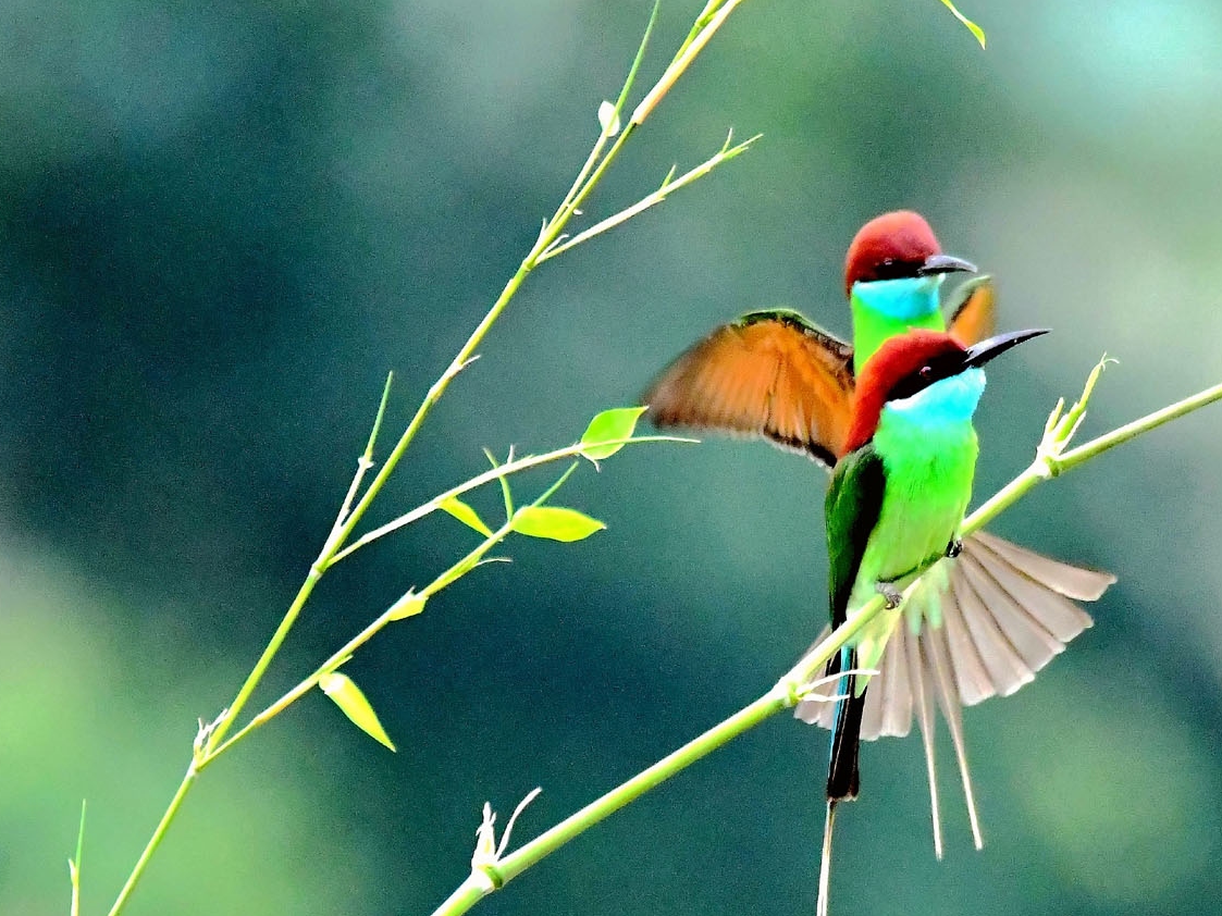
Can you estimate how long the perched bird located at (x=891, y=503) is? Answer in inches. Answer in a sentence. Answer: The actual length of the perched bird located at (x=891, y=503) is close to 10 inches.
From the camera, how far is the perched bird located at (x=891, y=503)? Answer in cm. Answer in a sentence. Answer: The estimated depth of the perched bird located at (x=891, y=503) from the camera is 109 centimeters.
